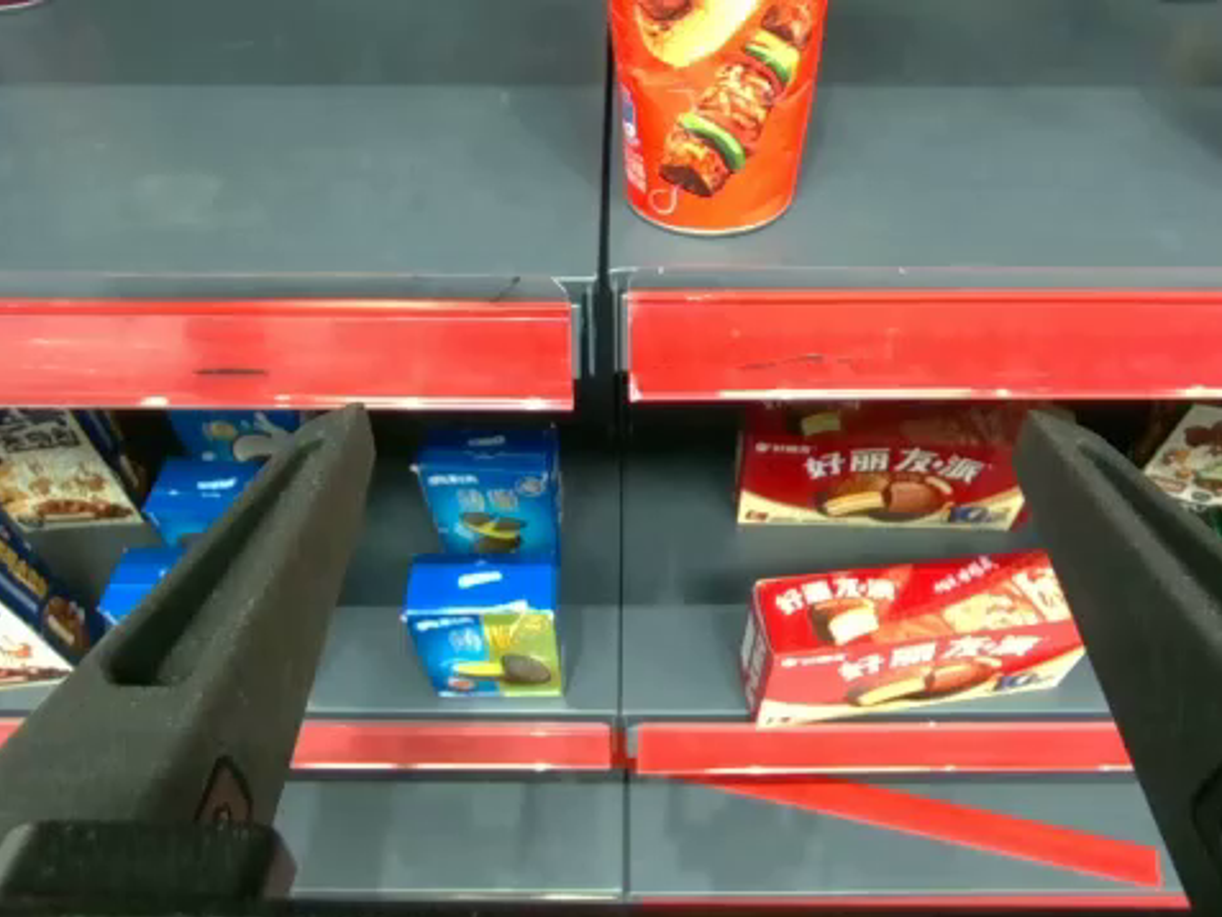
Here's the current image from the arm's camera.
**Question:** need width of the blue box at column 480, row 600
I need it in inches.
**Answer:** Approximately 3.6 inches

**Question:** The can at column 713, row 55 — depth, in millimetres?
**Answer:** Approximately 264 millimetres

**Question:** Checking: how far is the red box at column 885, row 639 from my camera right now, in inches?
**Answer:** Approximately 20.6 inches

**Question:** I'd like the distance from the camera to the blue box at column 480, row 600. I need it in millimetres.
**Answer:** Approximately 518 millimetres

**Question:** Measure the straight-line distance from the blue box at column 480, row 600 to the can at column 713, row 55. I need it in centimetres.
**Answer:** Approximately 35.5 centimetres

